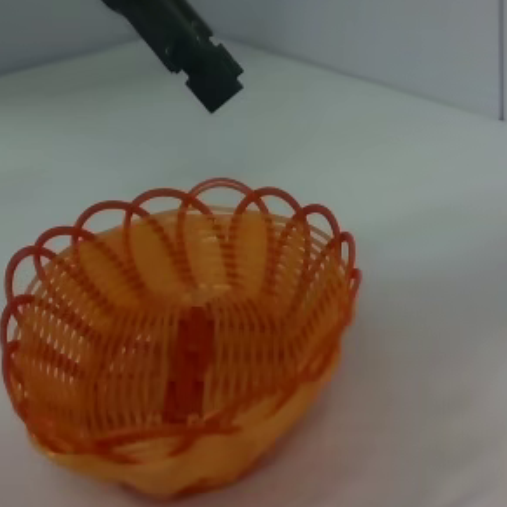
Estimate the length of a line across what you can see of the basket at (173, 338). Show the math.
Real span ≈ 12.5 cm
Edges: (4, 371), (353, 310)
Span in the image = sqrt((353 - 4)^2 + (371 - 310)^2) = 354 px
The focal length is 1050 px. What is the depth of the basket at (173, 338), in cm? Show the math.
Depth = focal length * real span / span in the image = 1050 * 12.5 / 354 = 37.1 cm
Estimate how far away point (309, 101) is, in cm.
72.3
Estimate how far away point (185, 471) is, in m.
0.31
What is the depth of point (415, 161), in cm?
59.6
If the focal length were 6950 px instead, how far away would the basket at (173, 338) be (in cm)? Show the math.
Depth = focal length * real span / span in the image = 6950 * 12.5 / 354 = 245.4 cm
